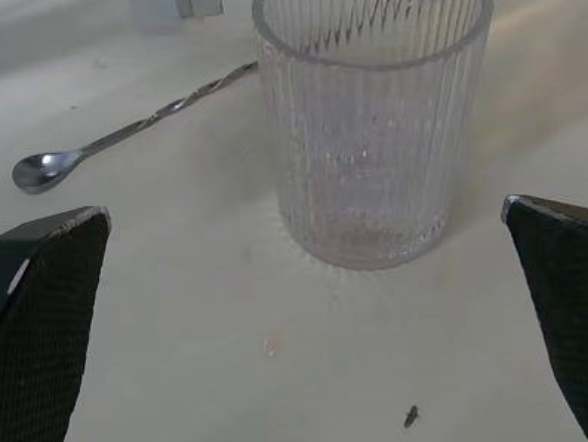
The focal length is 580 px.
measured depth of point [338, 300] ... 21.4 centimeters
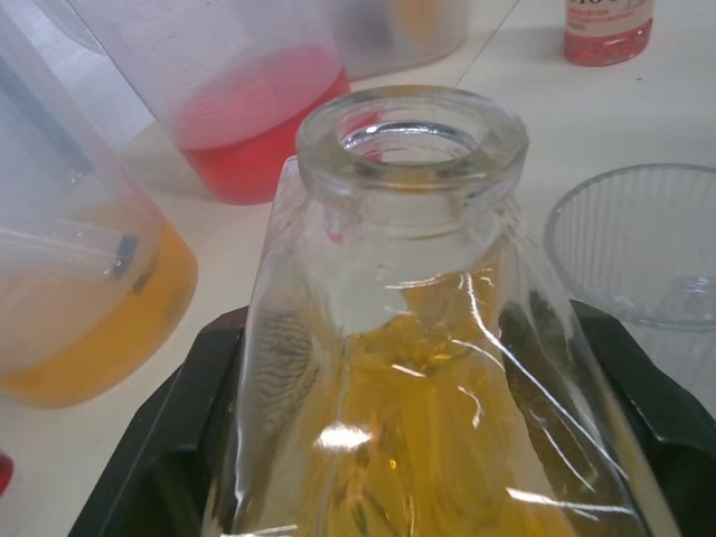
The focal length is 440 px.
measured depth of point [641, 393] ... 6.0 centimeters
